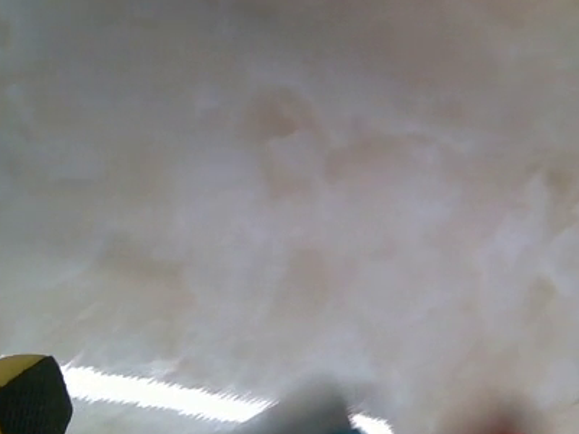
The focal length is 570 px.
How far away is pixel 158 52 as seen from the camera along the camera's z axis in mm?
138

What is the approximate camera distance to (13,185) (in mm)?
138

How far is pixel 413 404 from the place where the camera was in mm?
181

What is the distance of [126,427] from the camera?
158 millimetres

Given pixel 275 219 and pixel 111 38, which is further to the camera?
pixel 275 219

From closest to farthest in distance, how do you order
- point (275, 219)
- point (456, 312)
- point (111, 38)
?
point (111, 38) → point (275, 219) → point (456, 312)

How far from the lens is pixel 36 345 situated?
14.8 cm

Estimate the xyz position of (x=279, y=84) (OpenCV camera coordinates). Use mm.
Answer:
(-3, -35, 148)

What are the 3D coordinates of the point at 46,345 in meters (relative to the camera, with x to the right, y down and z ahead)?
(-0.060, 0.032, 0.148)

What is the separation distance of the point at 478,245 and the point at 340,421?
6.9cm

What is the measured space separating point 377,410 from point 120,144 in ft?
0.361

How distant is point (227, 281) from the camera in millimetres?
156

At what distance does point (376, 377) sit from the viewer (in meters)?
0.175

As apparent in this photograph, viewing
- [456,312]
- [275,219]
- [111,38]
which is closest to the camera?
[111,38]

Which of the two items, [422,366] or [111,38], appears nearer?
[111,38]

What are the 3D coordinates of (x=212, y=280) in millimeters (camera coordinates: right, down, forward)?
(-20, 17, 155)

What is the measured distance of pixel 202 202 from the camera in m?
0.150

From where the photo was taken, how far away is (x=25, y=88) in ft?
0.437

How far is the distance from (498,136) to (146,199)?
104 millimetres

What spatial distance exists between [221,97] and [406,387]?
0.346 feet

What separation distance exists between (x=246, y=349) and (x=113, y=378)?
3.5 cm

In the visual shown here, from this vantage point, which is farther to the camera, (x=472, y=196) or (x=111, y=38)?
(x=472, y=196)

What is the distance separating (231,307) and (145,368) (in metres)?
0.027
